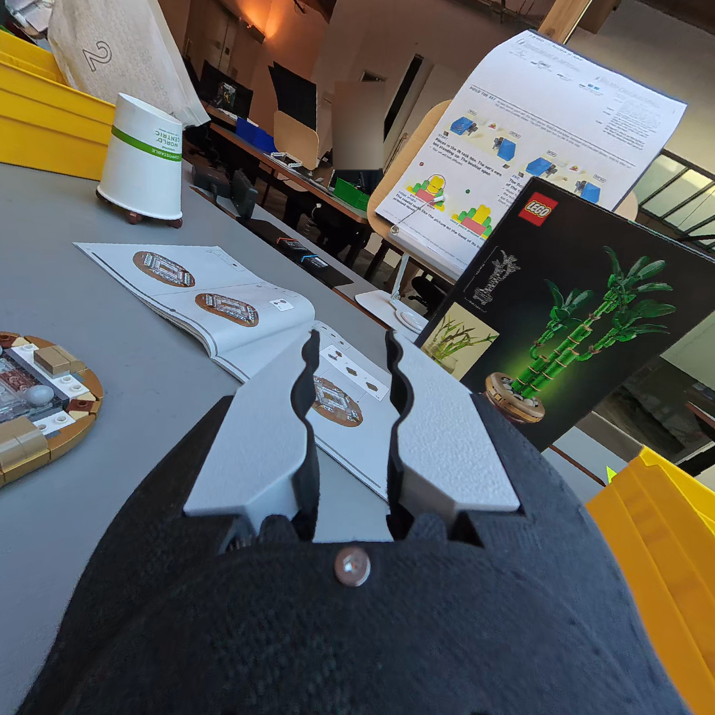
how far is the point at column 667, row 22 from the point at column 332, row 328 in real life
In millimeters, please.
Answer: 4594
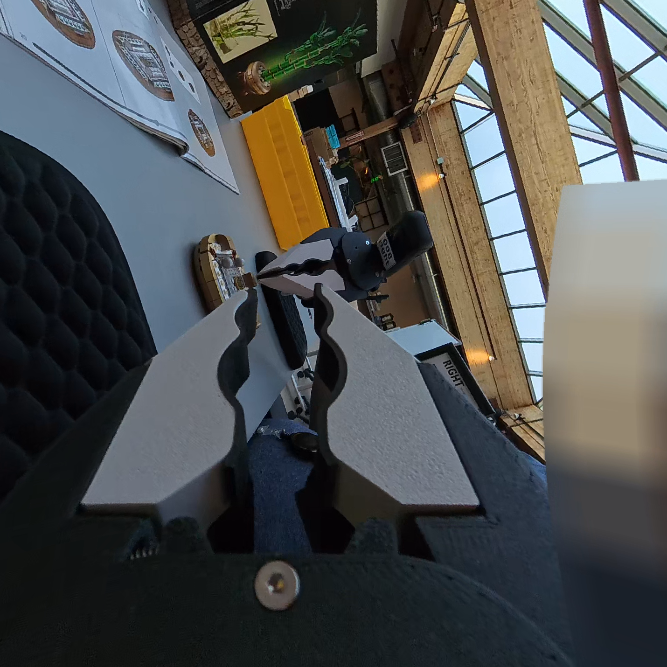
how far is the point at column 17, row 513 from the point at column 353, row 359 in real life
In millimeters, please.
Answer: 74
